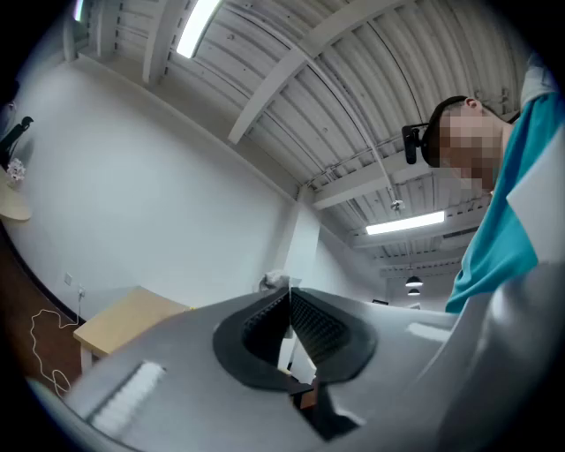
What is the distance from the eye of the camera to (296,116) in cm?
132.9

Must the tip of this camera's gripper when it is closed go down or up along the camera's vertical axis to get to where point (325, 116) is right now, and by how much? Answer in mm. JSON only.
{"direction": "up", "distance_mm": 1288}

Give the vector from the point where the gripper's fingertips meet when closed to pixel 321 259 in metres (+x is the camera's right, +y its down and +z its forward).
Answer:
(0.727, 0.619, 2.320)

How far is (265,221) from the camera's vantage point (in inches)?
70.82

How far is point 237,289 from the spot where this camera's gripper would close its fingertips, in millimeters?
1537

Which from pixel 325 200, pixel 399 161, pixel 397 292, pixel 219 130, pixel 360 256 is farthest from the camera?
pixel 397 292

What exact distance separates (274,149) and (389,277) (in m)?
6.136

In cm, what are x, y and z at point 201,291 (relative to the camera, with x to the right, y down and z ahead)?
(-82.3, 68.1, 114.3)

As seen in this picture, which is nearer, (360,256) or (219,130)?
(219,130)

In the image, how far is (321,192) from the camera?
6.933 ft

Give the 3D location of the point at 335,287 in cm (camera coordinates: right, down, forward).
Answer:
(112.2, 133.4, 256.9)

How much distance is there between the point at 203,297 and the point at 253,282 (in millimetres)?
598

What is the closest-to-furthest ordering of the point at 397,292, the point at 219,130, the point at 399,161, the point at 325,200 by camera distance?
the point at 399,161
the point at 219,130
the point at 325,200
the point at 397,292

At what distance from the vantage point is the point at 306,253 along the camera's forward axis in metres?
1.861

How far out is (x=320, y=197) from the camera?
2093mm

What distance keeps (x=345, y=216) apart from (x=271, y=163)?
1.876 metres

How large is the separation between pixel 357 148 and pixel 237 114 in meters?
1.636

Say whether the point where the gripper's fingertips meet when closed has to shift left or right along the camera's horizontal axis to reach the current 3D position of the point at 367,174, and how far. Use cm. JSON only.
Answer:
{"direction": "right", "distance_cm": 111.2}

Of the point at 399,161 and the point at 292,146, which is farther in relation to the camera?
the point at 292,146

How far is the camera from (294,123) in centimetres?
140.5

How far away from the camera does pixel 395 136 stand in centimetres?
111.9

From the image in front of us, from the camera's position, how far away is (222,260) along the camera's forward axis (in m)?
1.352

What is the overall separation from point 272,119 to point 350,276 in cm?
358.4

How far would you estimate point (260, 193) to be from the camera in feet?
6.005

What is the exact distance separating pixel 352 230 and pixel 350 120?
249.2 cm

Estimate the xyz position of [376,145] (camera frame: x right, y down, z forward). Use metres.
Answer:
(1.163, -0.993, 1.312)

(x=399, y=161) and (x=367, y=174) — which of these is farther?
(x=367, y=174)
